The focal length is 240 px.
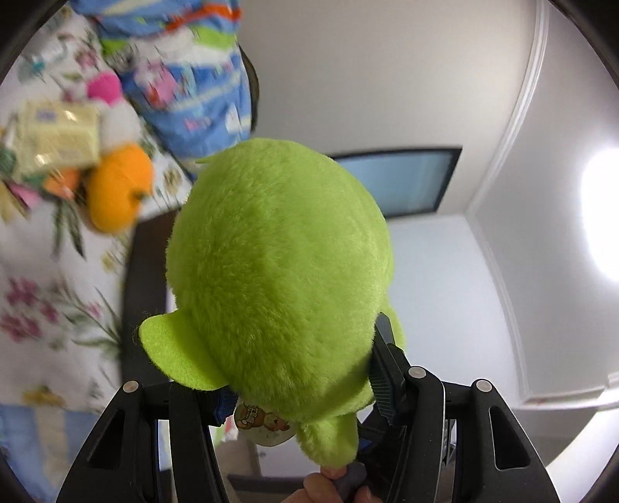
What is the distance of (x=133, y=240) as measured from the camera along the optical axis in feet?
1.213

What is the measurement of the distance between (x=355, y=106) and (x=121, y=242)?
1.393 metres

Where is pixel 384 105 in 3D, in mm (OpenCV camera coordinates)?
(478, -980, 1183)

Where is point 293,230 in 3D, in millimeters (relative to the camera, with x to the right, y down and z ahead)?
(-5, -11, 80)

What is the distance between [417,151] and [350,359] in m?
1.856

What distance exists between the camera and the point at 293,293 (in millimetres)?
75

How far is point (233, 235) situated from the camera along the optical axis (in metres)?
0.077

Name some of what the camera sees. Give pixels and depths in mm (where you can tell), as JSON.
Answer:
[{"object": "bright green plush toy", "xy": [279, 271], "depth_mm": 75}, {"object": "yellow packet", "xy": [58, 137]}, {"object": "orange plush fruit", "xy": [118, 188], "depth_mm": 255}, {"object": "flowered bedsheet", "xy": [39, 310]}, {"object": "pink-and-white plush", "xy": [108, 101]}]

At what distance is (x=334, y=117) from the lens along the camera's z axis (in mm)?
1254

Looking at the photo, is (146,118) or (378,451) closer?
(378,451)

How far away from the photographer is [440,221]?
2.281 meters

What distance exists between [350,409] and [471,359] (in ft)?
7.623

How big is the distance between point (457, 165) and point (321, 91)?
1.359m

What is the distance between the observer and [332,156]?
5.022ft

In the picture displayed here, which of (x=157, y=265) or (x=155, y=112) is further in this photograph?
(x=155, y=112)

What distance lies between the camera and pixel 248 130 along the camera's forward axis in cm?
92.3

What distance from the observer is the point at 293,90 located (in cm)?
106.3

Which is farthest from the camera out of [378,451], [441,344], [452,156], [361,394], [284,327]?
[441,344]
